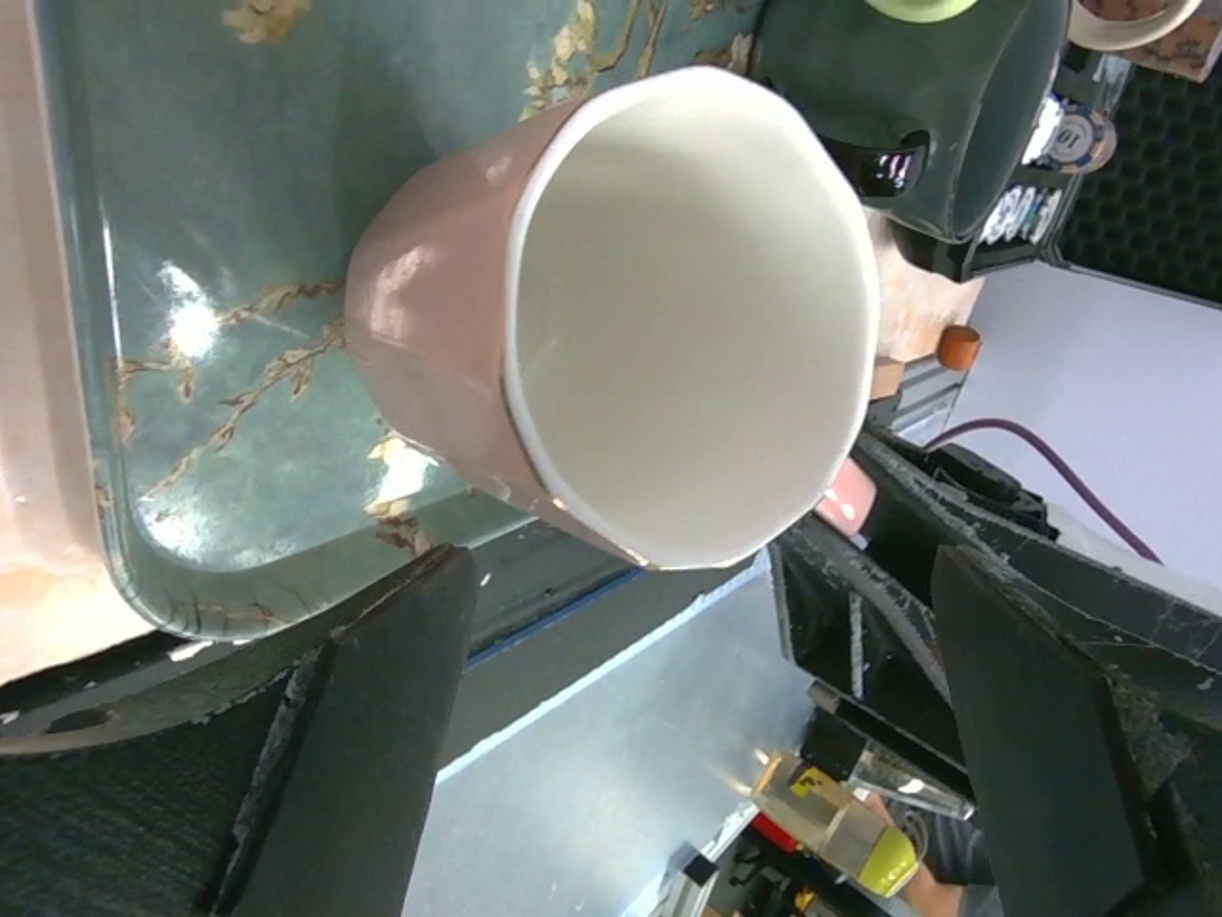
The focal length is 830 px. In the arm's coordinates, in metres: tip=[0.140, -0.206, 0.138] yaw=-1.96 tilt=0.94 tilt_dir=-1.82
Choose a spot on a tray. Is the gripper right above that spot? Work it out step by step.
Tray: pixel (245, 115)
Spot straight below the gripper: (658, 541)
Offset right in the image ≈ 0.006 m, ignoring height (the point only appears left of the landing spot because of the viewpoint)
Offset up in the image ≈ 0.052 m
Image right, in the arm's axes = (cos(yaw), sin(yaw)) = (cos(-1.96), sin(-1.96)) = (-0.379, -0.925)
Image up, in the arm's axes = (-sin(yaw), cos(yaw)) = (0.925, -0.379)
Move = offset right × image right + offset up × image up = 0.006 × (-0.379, -0.925) + 0.052 × (0.925, -0.379) = (0.046, -0.025) m
New position = tip + move = (0.140, -0.206) + (0.046, -0.025) = (0.186, -0.231) m
Length of the move = √(0.046² + (-0.025)²) = 0.052 m
Lined up (within 0.02 m)? 0.052 ≥ 0.02, so no
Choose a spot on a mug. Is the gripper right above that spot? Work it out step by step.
Mug: pixel (611, 287)
Spot straight below the gripper: (658, 541)
Offset right in the image ≈ 0.053 m, ignoring height (the point only appears left of the landing spot because of the viewpoint)
Offset up in the image ≈ 0.007 m
Image right, in the arm's axes = (cos(yaw), sin(yaw)) = (cos(-1.96), sin(-1.96)) = (-0.379, -0.925)
Image up, in the arm's axes = (-sin(yaw), cos(yaw)) = (0.925, -0.379)
Move = offset right × image right + offset up × image up = 0.053 × (-0.379, -0.925) + 0.007 × (0.925, -0.379) = (-0.014, -0.052) m
New position = tip + move = (0.140, -0.206) + (-0.014, -0.052) = (0.126, -0.258) m
Length of the move = √((-0.014)² + (-0.052)²) = 0.054 m
Lined up (within 0.02 m)? 0.054 ≥ 0.02, so no
